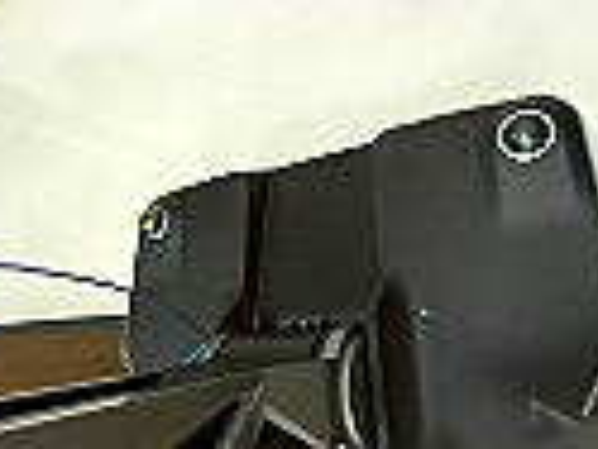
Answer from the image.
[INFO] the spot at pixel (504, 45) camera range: 74 centimeters
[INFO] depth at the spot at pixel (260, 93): 100 centimeters
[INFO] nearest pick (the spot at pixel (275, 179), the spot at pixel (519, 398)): the spot at pixel (519, 398)
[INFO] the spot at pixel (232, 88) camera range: 105 centimeters
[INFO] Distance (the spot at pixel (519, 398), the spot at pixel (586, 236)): 17 centimeters
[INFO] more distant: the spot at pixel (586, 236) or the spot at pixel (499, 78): the spot at pixel (499, 78)
